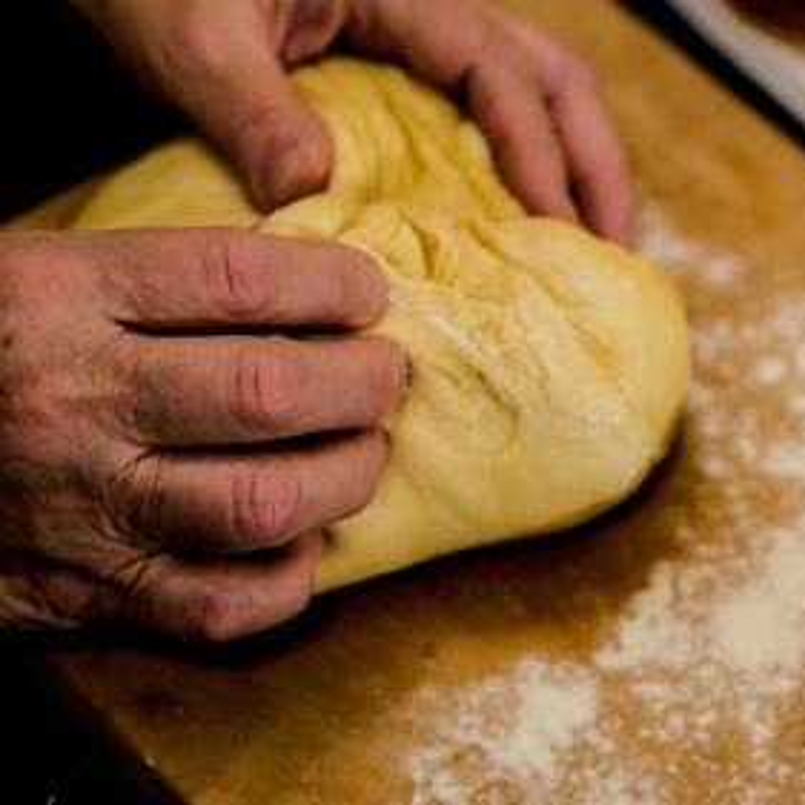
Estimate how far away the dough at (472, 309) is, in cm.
54.8
